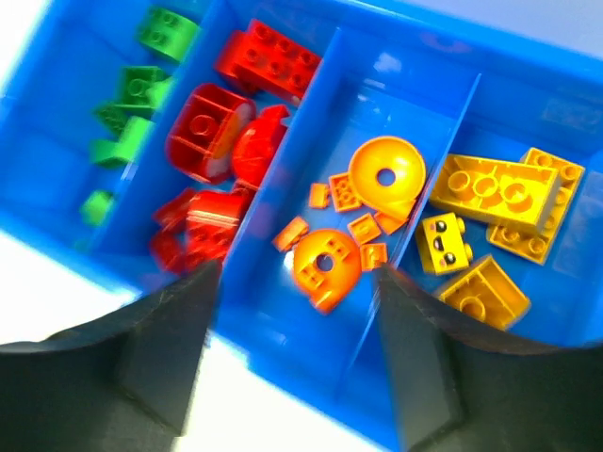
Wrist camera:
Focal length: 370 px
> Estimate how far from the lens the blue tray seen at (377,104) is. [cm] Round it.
26 centimeters
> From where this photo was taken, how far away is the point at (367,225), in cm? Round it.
24 centimeters
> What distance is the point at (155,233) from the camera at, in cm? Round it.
26 centimeters
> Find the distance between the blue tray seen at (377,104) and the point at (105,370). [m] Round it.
0.24 meters
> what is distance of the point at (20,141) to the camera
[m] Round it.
0.24 meters
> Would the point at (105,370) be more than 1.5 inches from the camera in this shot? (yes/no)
Yes
